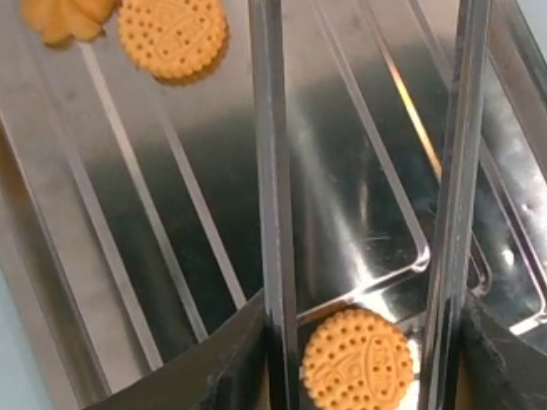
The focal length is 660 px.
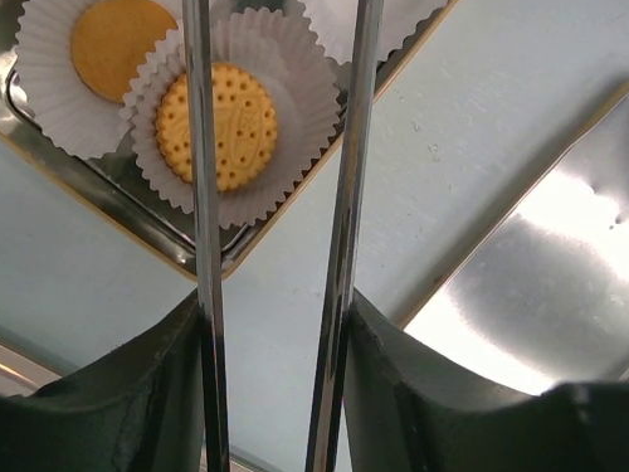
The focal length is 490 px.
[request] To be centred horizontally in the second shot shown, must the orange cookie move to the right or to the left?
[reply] Right
